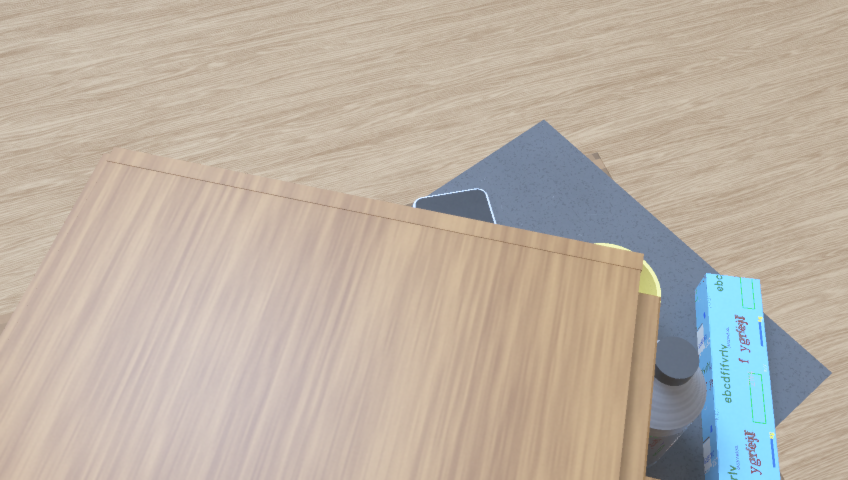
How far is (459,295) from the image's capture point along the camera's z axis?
13.22 inches

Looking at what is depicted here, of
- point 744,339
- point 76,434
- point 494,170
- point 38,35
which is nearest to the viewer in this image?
point 76,434

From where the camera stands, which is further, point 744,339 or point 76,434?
point 744,339

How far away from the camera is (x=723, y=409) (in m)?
0.626

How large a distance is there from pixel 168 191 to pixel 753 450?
480mm

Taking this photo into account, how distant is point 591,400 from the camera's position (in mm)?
312

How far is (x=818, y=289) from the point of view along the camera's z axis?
63.04 inches

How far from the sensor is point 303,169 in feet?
5.718

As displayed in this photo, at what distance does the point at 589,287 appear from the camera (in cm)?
33.9

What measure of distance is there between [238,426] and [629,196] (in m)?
0.554

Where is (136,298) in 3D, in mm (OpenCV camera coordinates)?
(-120, 24, 333)

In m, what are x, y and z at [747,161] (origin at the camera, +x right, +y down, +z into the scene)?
(0.719, -0.174, 1.770)

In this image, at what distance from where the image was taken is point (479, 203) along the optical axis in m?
0.758

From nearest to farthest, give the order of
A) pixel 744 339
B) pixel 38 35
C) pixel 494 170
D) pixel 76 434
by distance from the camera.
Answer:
1. pixel 76 434
2. pixel 744 339
3. pixel 494 170
4. pixel 38 35

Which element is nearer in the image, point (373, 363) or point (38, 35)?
point (373, 363)

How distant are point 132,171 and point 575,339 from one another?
0.214 metres

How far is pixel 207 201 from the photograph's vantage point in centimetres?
35.9

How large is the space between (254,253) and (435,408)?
10.4 cm

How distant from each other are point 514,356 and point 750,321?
419 millimetres

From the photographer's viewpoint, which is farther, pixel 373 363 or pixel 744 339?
pixel 744 339

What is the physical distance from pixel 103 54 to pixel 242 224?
69.46 inches

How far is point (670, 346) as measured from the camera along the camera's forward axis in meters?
0.528

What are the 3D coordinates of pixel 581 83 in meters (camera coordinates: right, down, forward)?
(0.373, -0.370, 1.886)
